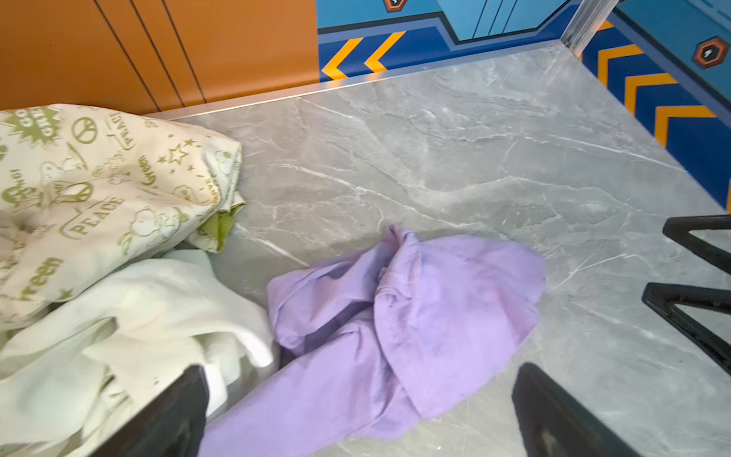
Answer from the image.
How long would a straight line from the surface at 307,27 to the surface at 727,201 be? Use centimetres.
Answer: 77.2 cm.
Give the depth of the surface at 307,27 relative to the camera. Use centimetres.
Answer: 48.2 cm.
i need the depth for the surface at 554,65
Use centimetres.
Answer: 62.2 cm.
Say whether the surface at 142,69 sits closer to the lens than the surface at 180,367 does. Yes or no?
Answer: No.
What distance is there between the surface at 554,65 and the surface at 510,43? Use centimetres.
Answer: 10.5 cm.
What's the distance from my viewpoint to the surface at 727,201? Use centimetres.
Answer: 54.4 cm.
